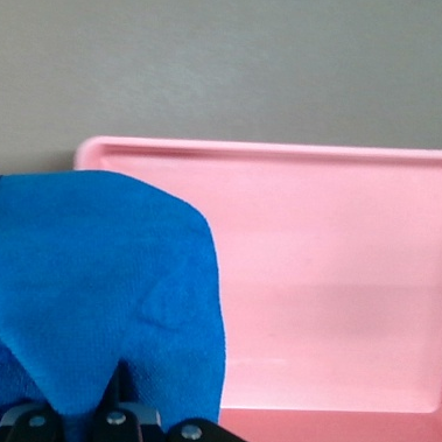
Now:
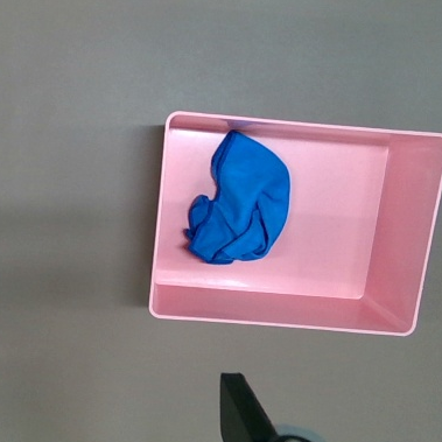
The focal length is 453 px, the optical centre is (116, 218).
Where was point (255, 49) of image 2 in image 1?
[249, 9]
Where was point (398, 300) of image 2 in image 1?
out of view
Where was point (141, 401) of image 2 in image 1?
out of view
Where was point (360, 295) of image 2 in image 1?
[434, 407]
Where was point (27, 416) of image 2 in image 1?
out of view
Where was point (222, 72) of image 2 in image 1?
[191, 54]
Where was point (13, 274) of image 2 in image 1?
out of view
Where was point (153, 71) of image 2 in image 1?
[71, 58]
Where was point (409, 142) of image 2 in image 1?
out of view
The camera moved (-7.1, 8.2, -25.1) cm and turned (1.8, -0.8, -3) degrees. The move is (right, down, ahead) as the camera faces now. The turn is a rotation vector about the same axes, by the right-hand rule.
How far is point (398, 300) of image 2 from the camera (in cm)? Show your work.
Same point in image 1: out of view, so can't triangulate
Depth by eye: about 56.7 cm
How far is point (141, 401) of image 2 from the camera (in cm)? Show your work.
Same point in image 1: out of view, so can't triangulate
Depth by eye: about 66.6 cm
